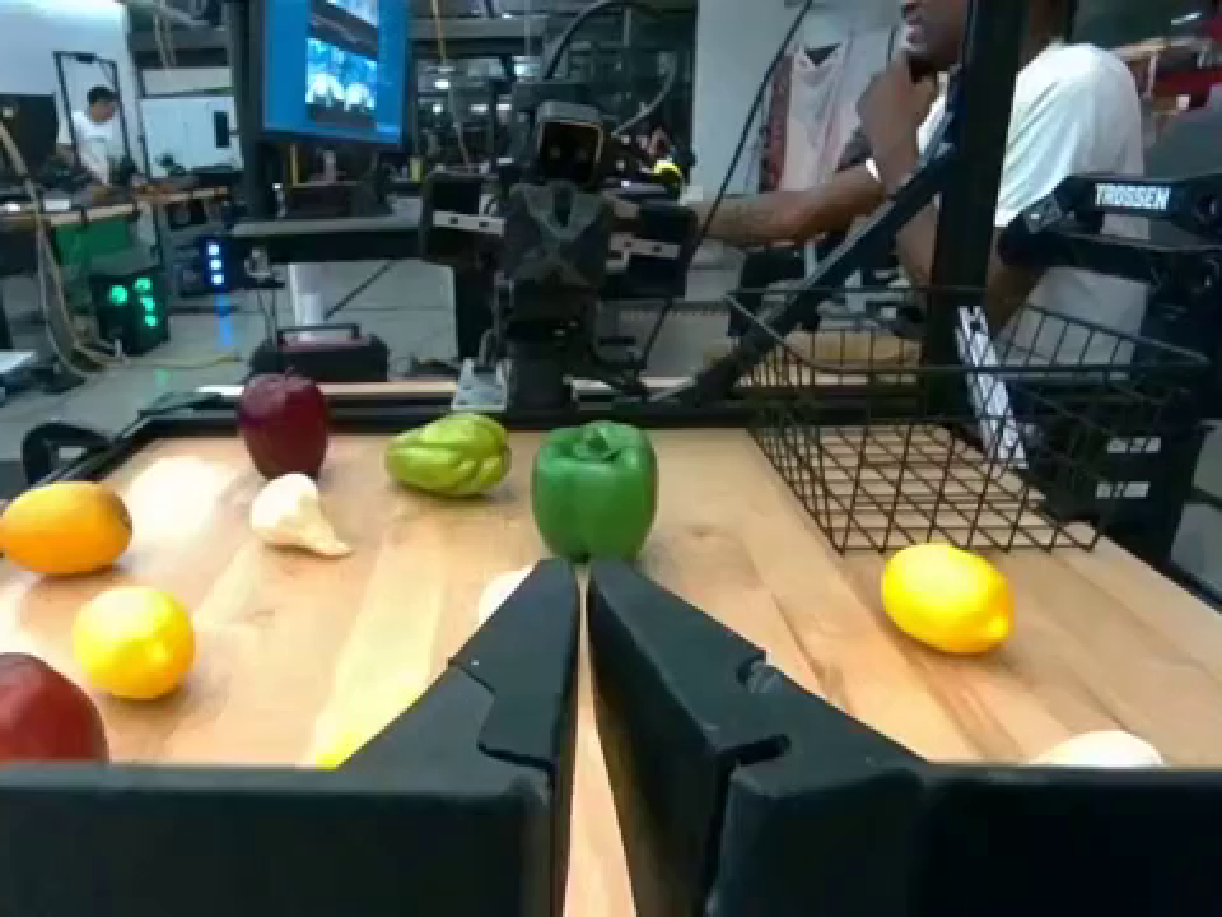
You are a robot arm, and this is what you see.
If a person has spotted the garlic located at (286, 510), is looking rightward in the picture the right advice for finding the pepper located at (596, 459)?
Yes
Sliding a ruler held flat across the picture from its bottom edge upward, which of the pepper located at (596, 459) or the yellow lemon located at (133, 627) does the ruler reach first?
The yellow lemon
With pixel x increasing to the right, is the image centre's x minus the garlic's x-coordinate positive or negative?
Positive
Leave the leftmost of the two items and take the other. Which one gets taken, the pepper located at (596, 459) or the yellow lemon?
The pepper
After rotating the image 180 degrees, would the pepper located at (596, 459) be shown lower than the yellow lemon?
Yes
